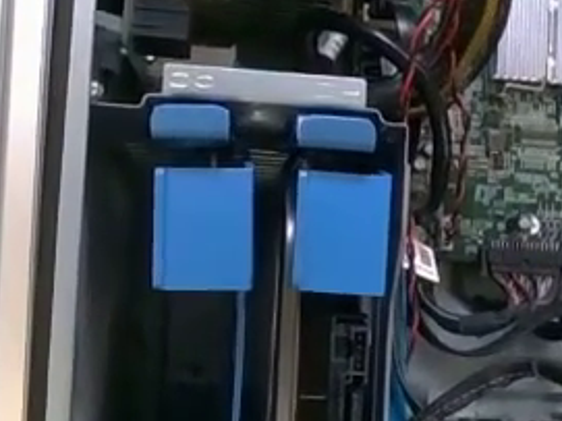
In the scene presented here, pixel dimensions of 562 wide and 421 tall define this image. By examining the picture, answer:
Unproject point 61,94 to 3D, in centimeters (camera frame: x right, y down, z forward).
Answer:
(-4.3, -2.3, 16.4)

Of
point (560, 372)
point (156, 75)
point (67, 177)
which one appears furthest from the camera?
point (560, 372)

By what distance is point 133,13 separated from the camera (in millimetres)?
192

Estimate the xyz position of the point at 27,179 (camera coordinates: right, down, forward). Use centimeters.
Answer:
(-9.8, -1.2, 32.3)

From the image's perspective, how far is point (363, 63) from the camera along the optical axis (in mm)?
259

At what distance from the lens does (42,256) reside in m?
0.162

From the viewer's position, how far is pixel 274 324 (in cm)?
18.8

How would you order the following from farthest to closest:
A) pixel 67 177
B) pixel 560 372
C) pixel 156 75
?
pixel 560 372, pixel 156 75, pixel 67 177

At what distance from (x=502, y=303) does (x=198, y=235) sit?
181 millimetres

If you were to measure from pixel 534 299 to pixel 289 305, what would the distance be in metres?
0.162

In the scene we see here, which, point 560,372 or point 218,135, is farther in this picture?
point 560,372

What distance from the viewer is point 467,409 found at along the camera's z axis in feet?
1.041

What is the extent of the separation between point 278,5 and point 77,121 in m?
0.136

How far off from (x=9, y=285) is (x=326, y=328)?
0.589ft

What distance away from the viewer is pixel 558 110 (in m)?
0.325

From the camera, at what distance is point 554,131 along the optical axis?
0.324m

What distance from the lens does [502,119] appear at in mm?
322

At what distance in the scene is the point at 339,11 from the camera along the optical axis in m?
0.254

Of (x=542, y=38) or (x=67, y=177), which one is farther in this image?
(x=542, y=38)

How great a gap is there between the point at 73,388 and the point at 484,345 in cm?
20.2

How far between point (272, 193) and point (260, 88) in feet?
0.080

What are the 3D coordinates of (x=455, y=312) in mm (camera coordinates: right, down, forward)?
(69, 40, 321)
